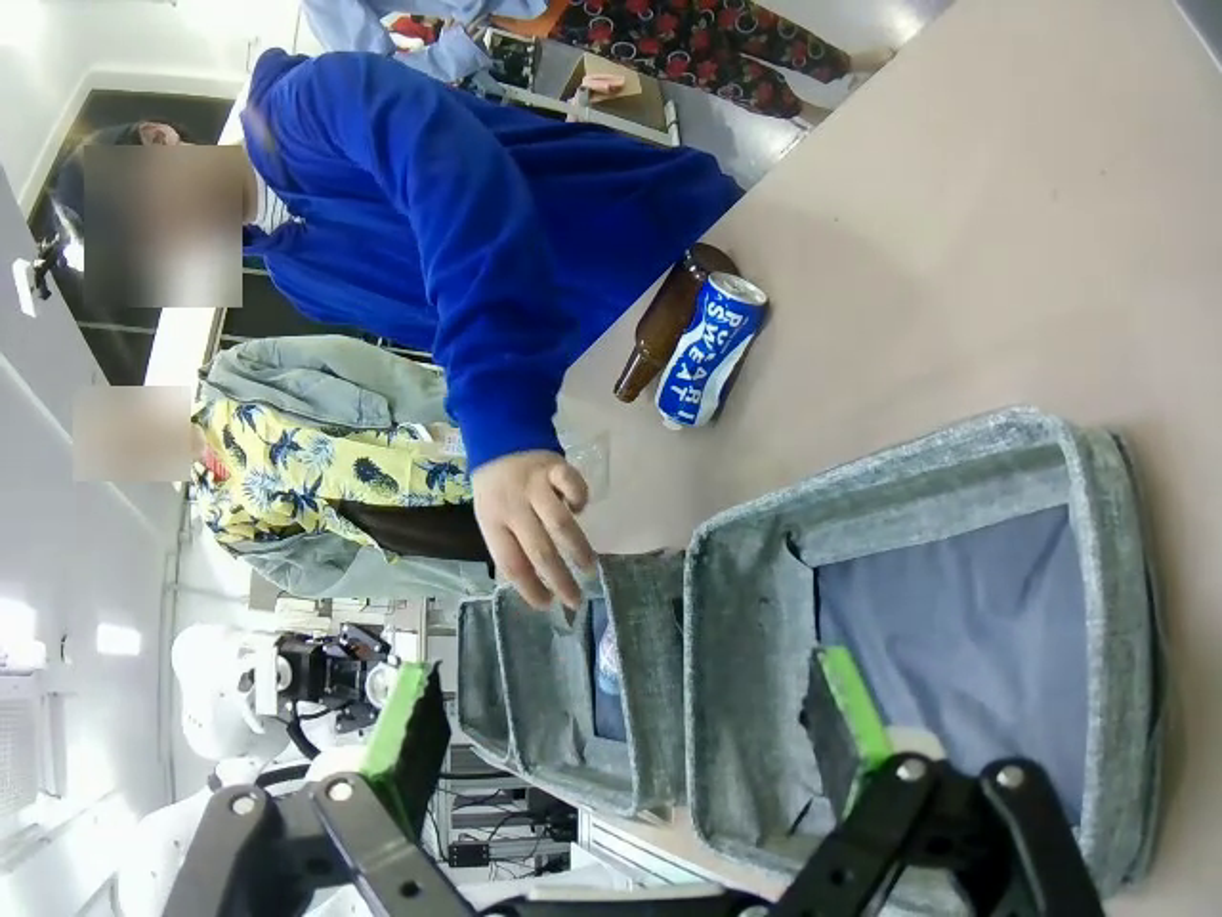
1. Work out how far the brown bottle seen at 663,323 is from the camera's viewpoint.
61.8cm
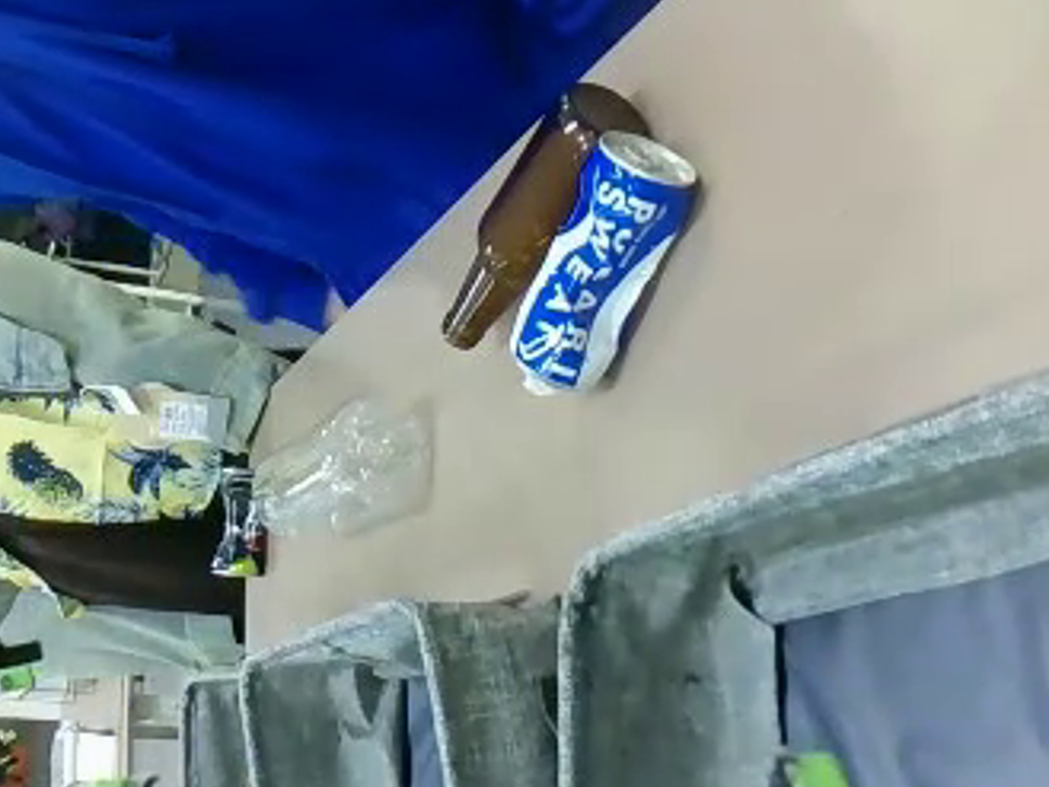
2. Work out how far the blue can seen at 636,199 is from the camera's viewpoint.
53.3cm
